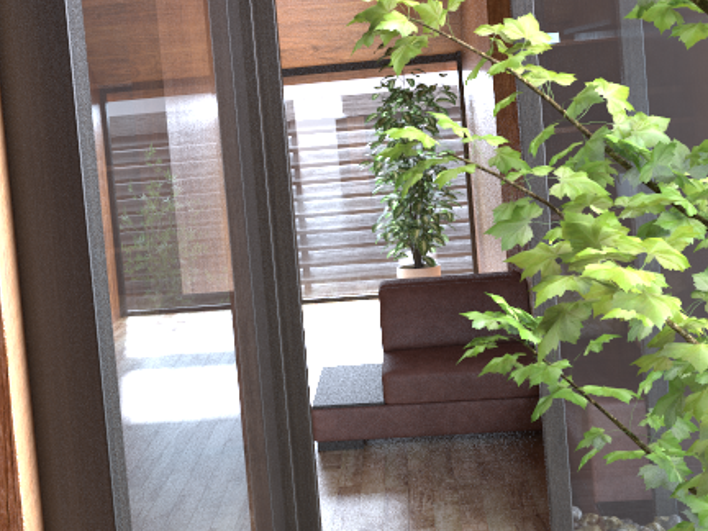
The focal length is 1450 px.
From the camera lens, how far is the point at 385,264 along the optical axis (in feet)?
31.5

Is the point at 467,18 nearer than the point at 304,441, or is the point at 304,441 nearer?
the point at 304,441

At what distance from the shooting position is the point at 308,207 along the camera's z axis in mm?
9574

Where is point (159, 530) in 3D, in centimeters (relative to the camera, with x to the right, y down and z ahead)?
(-23, 32, 174)

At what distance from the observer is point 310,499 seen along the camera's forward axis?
3.26m

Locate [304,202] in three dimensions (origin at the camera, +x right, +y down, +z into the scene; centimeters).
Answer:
(-33, -42, 957)

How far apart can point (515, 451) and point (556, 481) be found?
242 cm

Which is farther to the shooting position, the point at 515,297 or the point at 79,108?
the point at 515,297

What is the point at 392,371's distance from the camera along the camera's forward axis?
5792 mm

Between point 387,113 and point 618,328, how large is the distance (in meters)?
5.90

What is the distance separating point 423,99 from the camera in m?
9.21

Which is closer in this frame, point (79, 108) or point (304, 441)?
point (79, 108)

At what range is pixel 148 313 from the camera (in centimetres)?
177

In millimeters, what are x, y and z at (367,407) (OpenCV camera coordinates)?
(49, 555, 5793)

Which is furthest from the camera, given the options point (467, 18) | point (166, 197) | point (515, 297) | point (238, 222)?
point (467, 18)

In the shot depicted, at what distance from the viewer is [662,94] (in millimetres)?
3147

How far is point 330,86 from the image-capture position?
31.1 feet

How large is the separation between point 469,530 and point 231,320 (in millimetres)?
2372

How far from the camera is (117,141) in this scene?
1.65 metres

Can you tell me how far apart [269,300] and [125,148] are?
148 cm

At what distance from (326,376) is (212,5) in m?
3.86

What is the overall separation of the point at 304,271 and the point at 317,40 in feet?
5.06

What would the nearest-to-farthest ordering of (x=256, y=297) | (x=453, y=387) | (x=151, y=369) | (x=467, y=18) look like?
1. (x=151, y=369)
2. (x=256, y=297)
3. (x=453, y=387)
4. (x=467, y=18)
